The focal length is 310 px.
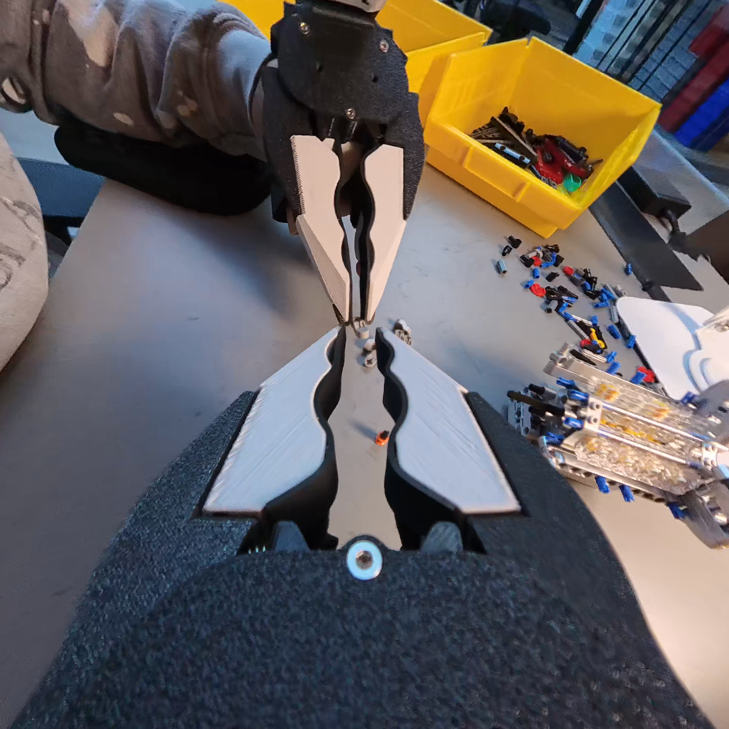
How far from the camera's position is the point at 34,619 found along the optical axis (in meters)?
0.129

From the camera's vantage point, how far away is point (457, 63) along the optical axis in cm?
33.5

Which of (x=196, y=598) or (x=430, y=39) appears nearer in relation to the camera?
(x=196, y=598)

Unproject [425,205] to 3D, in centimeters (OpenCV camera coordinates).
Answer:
(7.1, -18.5, 35.6)

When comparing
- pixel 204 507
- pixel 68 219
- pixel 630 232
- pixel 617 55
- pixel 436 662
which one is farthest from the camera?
pixel 617 55

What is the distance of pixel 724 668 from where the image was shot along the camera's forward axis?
0.599 ft

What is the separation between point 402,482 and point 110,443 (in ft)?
0.579

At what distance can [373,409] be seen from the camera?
213 millimetres

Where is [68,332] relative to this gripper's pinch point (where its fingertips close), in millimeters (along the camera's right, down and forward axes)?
(-184, -6, 37)

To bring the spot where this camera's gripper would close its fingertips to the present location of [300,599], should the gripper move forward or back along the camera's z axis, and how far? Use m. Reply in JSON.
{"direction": "back", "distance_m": 0.106}

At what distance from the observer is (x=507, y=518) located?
63 millimetres

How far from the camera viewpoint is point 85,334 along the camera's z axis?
0.631 feet

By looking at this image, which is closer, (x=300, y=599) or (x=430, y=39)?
(x=300, y=599)

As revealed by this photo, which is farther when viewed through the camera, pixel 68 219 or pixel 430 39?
pixel 430 39

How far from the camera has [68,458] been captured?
0.159 metres

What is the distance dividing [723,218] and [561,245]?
6.416ft

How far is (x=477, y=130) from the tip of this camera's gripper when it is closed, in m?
0.502

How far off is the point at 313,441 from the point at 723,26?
5.812 meters

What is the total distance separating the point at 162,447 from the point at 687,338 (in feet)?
1.650

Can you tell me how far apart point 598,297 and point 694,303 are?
0.536ft

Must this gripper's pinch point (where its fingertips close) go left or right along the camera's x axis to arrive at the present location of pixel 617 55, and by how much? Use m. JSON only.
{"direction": "right", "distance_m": 3.280}

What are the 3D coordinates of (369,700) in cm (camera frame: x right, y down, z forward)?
(0.1, 4.2, 3.8)

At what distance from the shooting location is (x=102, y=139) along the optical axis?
0.255 meters

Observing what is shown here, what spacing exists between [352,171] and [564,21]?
622.2 cm

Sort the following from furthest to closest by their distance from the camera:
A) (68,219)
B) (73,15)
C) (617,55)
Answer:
1. (617,55)
2. (68,219)
3. (73,15)

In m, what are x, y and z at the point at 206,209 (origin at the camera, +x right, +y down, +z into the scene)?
(-0.137, -0.135, 0.265)

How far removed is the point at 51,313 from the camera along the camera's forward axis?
193 millimetres
